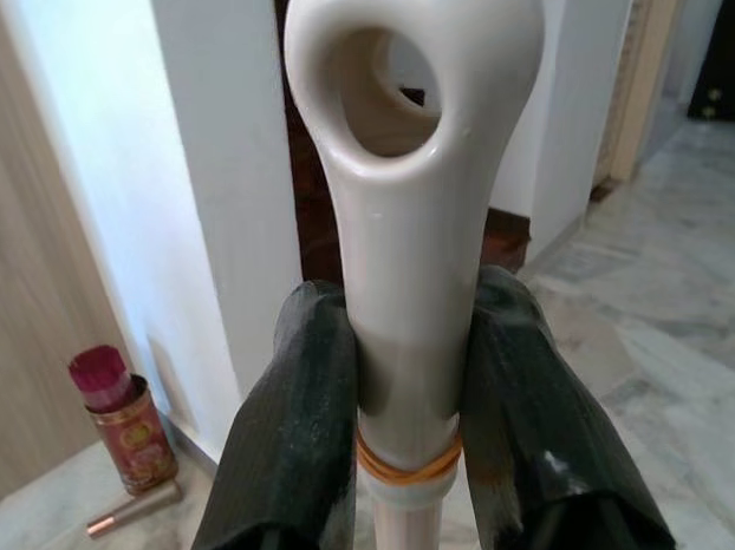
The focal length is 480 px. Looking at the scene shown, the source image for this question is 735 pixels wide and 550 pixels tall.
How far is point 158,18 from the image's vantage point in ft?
1.50

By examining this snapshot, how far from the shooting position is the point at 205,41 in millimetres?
495

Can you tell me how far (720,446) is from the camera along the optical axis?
3.184 feet

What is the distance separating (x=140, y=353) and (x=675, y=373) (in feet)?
4.00

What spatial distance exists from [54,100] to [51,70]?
49 mm

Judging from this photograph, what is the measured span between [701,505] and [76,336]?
3.889ft

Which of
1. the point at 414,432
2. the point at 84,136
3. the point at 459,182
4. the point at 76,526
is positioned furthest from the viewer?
the point at 76,526

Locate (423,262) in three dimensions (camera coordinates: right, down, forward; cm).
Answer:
(0.8, -0.2, 6.7)

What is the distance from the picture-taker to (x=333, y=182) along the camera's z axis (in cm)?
6.7

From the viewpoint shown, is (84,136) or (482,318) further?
(84,136)

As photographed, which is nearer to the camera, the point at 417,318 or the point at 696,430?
the point at 417,318

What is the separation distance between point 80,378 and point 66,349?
0.467 ft

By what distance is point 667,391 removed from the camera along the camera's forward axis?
1114mm

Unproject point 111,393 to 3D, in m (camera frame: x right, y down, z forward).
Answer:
(-0.428, 0.198, 0.805)

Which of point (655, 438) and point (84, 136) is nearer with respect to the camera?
point (84, 136)

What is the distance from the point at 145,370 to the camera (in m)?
0.97

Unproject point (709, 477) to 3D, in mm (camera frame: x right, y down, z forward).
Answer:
(649, 385, 910)

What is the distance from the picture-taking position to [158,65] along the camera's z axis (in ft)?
1.57

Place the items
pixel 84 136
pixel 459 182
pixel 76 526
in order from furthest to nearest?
1. pixel 76 526
2. pixel 84 136
3. pixel 459 182

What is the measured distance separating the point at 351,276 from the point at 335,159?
19 millimetres

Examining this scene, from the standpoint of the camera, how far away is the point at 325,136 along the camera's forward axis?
6.3 centimetres

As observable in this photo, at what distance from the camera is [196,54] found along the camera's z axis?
494 millimetres
